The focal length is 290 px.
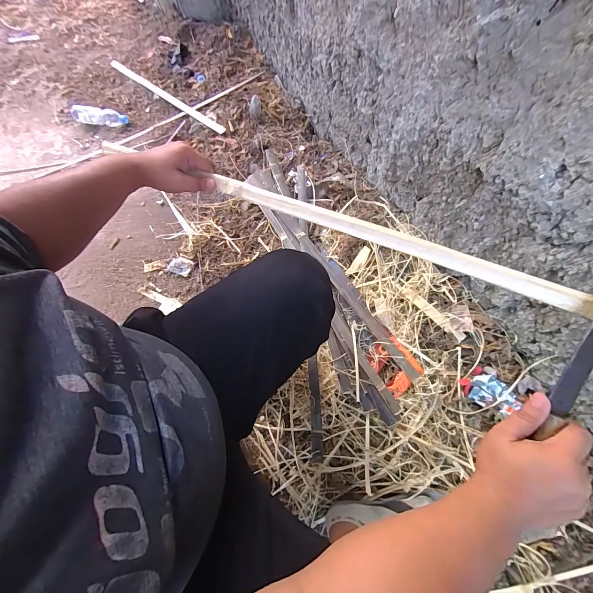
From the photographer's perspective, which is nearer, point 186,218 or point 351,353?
point 351,353

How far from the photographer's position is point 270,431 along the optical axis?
0.73m

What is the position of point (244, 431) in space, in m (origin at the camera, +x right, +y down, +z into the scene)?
(-0.083, 0.216, 0.458)

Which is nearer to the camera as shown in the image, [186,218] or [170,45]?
[186,218]

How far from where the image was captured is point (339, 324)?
0.72 meters

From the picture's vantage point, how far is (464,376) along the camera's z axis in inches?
26.58

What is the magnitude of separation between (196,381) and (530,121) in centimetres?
65.2

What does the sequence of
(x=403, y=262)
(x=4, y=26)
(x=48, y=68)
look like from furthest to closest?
(x=4, y=26)
(x=48, y=68)
(x=403, y=262)

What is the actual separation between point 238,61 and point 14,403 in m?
1.65

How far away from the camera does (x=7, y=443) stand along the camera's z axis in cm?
16.5

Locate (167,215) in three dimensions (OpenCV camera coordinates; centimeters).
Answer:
(-47.9, -30.2, 106.5)

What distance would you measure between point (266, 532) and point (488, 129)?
74.5 centimetres

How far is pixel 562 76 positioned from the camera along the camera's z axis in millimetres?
409

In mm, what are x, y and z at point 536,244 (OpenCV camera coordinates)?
(461, -101, 550)

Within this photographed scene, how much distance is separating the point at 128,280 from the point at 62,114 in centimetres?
106.5

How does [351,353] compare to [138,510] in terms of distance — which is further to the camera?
[351,353]

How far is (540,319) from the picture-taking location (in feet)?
2.02

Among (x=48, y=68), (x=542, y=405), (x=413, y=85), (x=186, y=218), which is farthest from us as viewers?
(x=48, y=68)

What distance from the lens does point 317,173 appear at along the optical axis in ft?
3.40

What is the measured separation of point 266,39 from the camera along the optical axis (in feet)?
4.08

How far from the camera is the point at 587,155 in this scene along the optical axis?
421 mm

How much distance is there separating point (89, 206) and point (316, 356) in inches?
21.41

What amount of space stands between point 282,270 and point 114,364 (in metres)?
0.27
